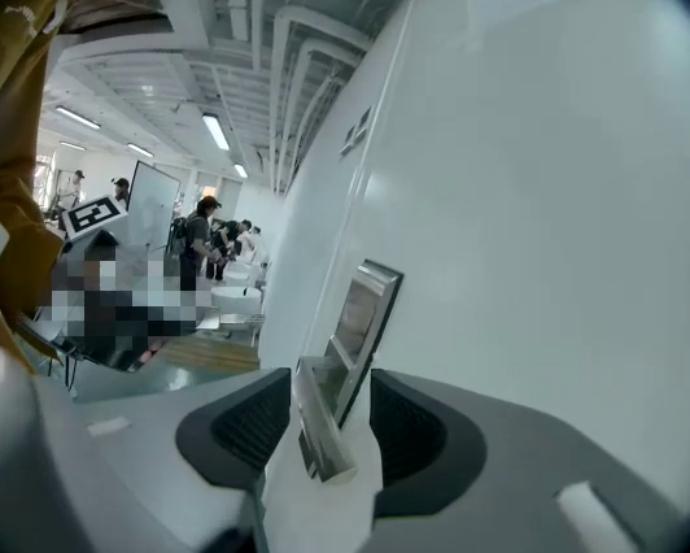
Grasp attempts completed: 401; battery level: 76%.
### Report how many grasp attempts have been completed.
401 grasp attempts have been completed.

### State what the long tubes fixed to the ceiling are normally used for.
Ceiling lights like these are normally used to illuminate the room.

### Say which is nearer to the lens: the spot at <321, 436> or point <309, 131>. Use a full sentence.
Between the spot at <321, 436> and point <309, 131>, the one closer to the camera is the spot at <321, 436>.

### Estimate the distance that separates the spot at <321, 436> and point <164, 225>. Answer in cm. Use a full sentence.
The estimated distance from point <164, 225> to the spot at <321, 436> is 272.1 cm.

### which is deeper point <350, 127> or point <164, 225>
Use a full sentence.
Of the pair point <350, 127> and point <164, 225>, the one farther out is point <164, 225>.

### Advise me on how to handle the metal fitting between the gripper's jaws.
Grip it firmly but gently, and move it slowly so that neither it nor the white panel gets scratched or strained.

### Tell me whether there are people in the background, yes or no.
Yes, there are.

### How big is the depth gap between point <306, 148> and point <497, 292>, in cm? Use a full sentence.
Seen from the camera, point <306, 148> lies further off than point <497, 292> by about 200.4 cm.

